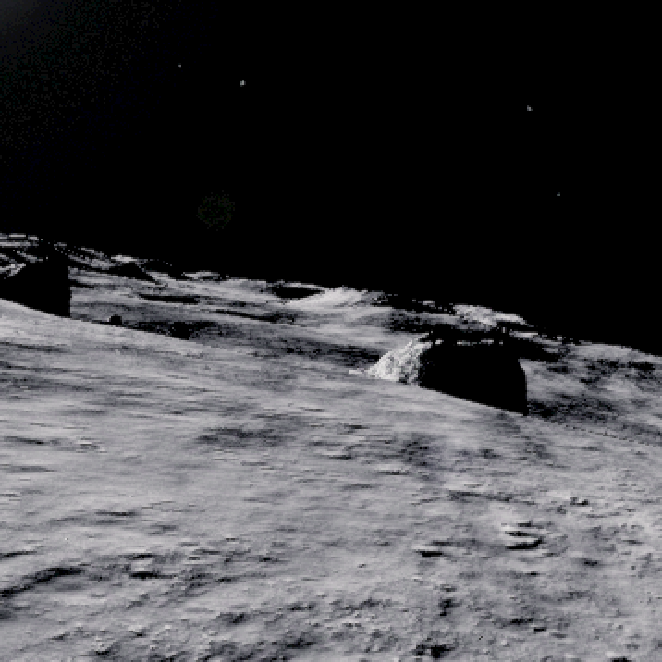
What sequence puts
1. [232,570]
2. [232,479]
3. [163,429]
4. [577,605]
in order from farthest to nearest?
[163,429]
[232,479]
[577,605]
[232,570]

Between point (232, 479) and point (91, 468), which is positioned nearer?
point (91, 468)

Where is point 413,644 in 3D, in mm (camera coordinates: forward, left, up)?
(9624, -1301, -5042)

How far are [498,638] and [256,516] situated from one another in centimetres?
599

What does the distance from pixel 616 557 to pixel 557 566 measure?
2699 millimetres

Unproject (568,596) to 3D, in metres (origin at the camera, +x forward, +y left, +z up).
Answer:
(12.85, -5.03, -5.67)

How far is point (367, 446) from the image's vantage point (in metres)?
24.3

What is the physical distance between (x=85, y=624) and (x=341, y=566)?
5248mm

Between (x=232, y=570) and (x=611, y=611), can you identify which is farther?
(x=611, y=611)

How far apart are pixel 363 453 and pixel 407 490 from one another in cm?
421

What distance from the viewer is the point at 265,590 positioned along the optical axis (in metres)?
10.4

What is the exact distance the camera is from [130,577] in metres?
9.96

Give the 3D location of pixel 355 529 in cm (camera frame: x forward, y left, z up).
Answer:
(1444, -58, -484)

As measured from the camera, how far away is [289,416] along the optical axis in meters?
27.3

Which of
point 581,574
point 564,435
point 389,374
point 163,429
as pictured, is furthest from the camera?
point 389,374

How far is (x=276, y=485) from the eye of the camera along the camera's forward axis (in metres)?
16.9

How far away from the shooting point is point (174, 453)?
59.4 ft

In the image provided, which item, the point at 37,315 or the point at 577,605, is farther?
the point at 37,315

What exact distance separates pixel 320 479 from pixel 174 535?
22.6 feet

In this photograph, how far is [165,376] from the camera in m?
31.7

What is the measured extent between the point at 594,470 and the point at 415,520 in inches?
597

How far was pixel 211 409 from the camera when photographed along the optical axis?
2566 centimetres

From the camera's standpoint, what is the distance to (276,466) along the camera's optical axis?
1883 cm
